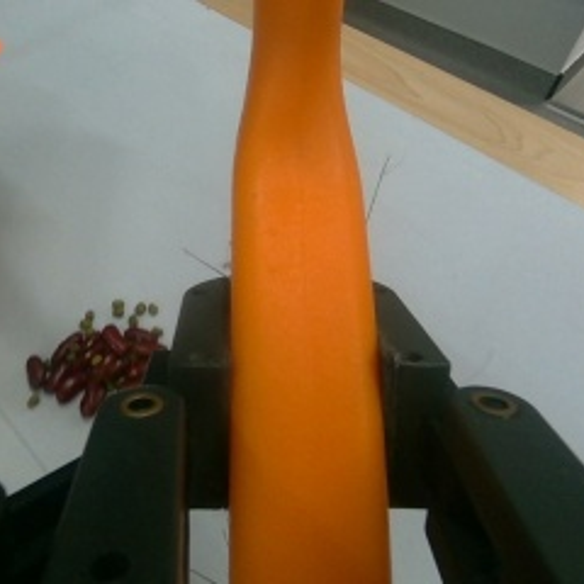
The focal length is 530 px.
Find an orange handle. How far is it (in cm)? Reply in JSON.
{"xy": [307, 441], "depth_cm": 7.5}
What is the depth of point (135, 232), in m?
0.276
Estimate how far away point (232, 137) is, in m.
0.326
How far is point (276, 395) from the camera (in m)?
0.078
